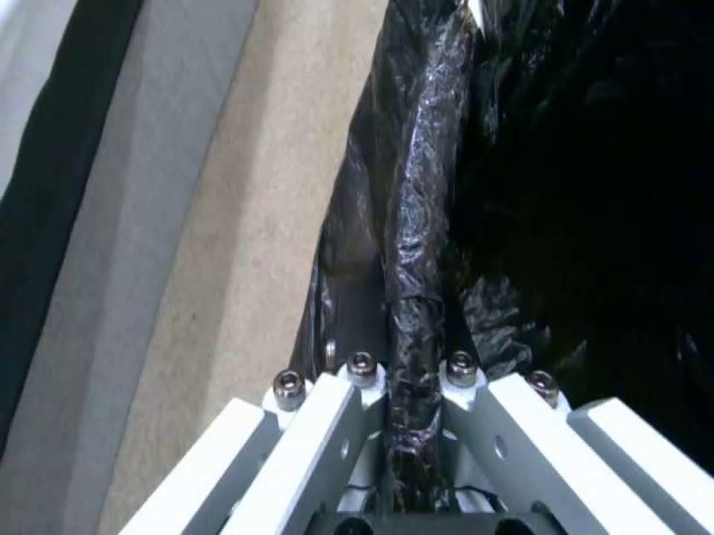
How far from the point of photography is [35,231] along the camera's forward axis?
0.980 ft

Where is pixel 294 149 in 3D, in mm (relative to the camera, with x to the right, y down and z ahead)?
(-97, -137, 545)

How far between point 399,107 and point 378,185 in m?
0.02

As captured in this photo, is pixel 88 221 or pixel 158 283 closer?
pixel 88 221

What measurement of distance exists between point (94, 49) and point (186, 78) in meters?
0.18

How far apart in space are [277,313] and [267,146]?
0.20m

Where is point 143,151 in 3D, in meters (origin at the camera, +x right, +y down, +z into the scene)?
(-0.274, -0.114, 0.460)

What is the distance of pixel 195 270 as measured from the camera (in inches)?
20.83

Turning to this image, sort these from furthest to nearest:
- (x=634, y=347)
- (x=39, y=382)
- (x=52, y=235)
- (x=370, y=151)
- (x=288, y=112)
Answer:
(x=288, y=112), (x=39, y=382), (x=52, y=235), (x=634, y=347), (x=370, y=151)

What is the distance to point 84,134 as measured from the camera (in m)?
0.34

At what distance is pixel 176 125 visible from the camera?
50.8 centimetres

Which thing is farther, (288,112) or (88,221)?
(288,112)

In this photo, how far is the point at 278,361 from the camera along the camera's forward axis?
46.2 centimetres

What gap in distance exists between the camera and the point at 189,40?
1.652 ft

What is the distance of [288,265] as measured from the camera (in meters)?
0.49

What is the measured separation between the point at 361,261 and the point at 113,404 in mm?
481

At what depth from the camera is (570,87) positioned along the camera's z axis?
0.17 m

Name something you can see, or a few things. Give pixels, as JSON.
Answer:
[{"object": "crinkly black bag", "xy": [417, 223]}]
